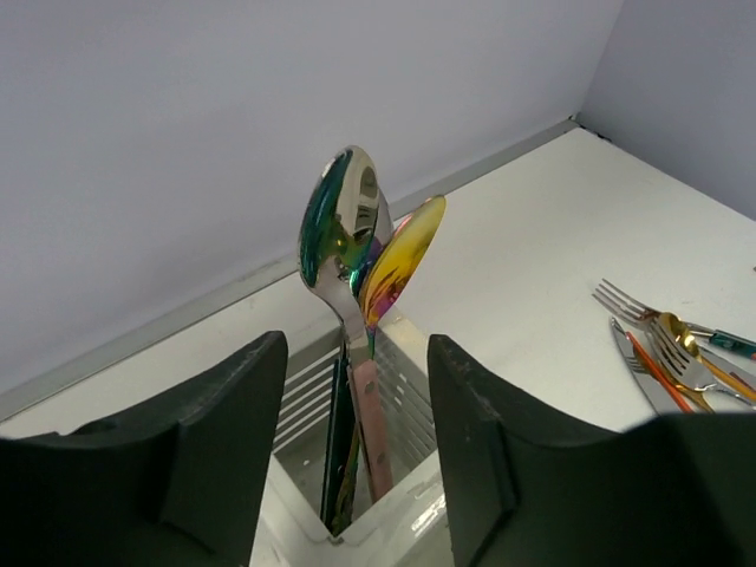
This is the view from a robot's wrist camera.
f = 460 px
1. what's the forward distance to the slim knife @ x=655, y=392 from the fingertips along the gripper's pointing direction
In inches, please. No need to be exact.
3 inches
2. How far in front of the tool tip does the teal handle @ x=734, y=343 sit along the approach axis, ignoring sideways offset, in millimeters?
126 millimeters
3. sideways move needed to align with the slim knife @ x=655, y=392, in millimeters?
Right by 223 millimeters
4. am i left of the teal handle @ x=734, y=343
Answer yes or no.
Yes
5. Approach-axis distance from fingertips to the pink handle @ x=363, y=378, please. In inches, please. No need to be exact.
1 inch
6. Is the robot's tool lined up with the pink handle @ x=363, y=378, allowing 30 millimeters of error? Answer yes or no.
No
